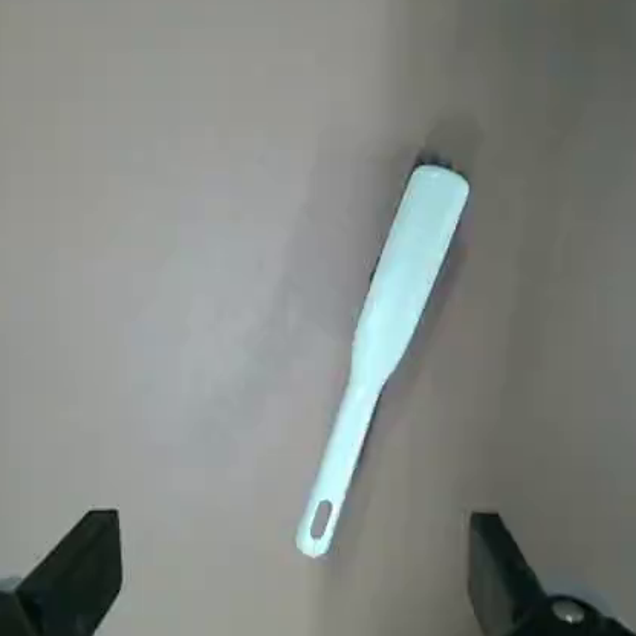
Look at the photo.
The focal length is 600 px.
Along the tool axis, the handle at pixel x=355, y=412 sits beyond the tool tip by ten inches.
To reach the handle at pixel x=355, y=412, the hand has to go right.
